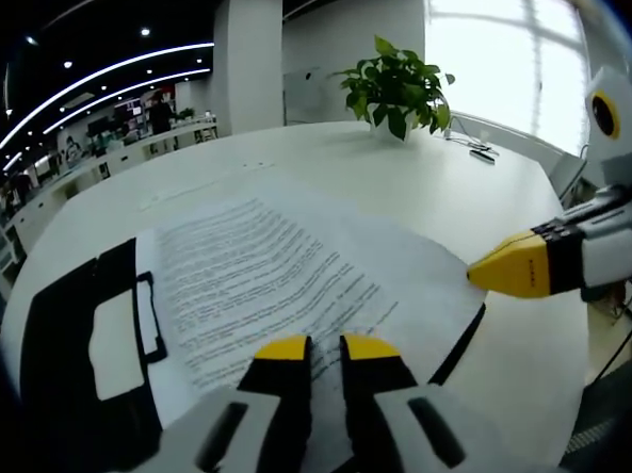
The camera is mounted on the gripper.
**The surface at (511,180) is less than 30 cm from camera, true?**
no

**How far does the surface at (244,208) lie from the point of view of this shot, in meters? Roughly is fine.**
roughly 0.26 m

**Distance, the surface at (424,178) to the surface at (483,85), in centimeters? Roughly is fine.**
roughly 201 cm

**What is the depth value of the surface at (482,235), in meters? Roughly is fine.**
roughly 0.22 m

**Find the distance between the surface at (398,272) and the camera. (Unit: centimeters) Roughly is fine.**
roughly 15 cm

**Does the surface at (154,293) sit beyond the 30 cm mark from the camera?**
no

